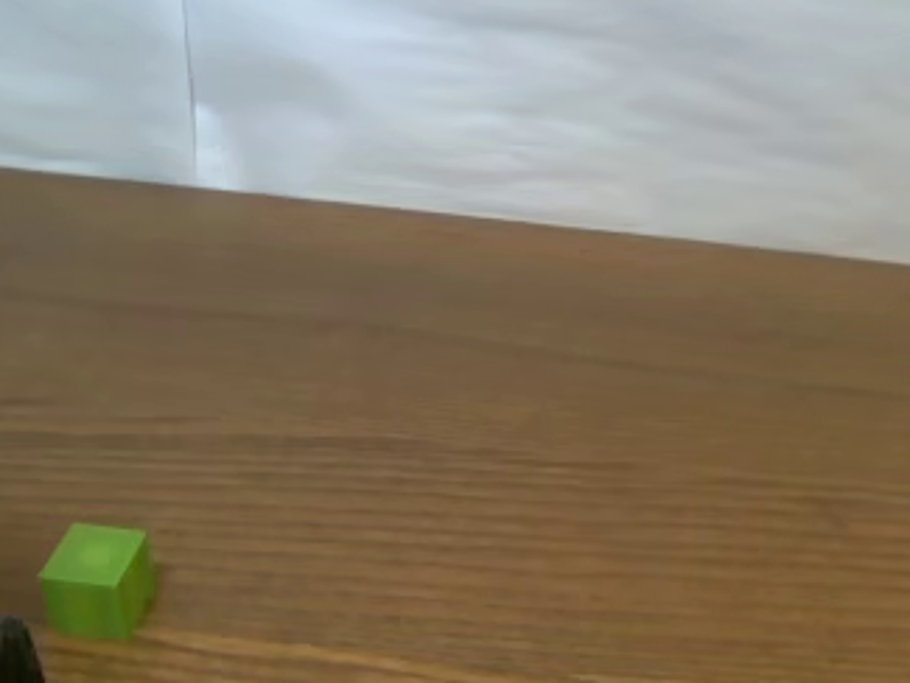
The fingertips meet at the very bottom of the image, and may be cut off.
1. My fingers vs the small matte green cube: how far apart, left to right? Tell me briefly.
Looks like 0.137 metres to the left.
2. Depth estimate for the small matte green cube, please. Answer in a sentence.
The camera is 0.299 metres from the small matte green cube.
